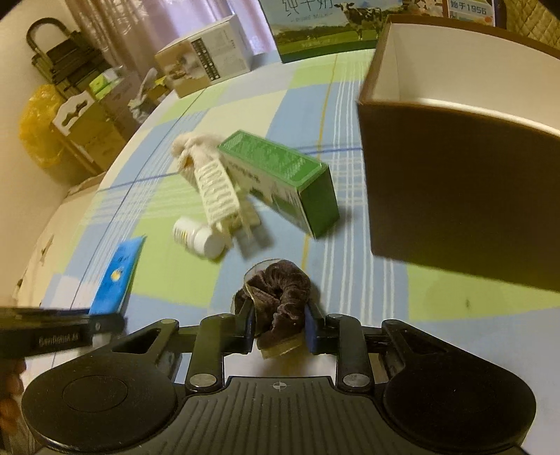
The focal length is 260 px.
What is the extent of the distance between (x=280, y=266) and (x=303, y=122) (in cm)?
22.4

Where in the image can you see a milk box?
(325, 27)

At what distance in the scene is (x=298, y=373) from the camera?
150 millimetres

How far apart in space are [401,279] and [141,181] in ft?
1.199

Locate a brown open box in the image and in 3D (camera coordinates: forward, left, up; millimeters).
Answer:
[459, 189], at (97, -81, 24)

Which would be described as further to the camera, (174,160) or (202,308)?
(174,160)

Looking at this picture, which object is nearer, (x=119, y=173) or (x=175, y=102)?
(x=119, y=173)

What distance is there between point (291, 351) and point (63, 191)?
69.47 inches

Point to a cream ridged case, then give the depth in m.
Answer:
[217,190], 0.207 m

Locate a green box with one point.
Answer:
(280, 174)

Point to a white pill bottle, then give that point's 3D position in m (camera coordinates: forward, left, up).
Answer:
(197,238), at (0.208, 0.067, 0.003)

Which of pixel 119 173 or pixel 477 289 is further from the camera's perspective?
pixel 119 173

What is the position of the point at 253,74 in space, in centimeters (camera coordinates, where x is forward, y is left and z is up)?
(45.7, 5.3, 34.3)

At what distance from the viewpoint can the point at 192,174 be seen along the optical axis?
0.880 feet

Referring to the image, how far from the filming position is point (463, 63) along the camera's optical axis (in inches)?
7.49

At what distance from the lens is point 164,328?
8.3 centimetres

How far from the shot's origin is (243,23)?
104.4cm

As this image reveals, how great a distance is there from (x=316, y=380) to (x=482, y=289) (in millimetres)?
150

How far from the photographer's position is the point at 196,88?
19.52 inches

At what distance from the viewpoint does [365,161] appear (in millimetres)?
112

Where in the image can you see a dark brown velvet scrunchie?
(281, 298)

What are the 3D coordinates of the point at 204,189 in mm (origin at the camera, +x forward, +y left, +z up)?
(215, 64, 45)

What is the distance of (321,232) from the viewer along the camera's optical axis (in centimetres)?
20.0
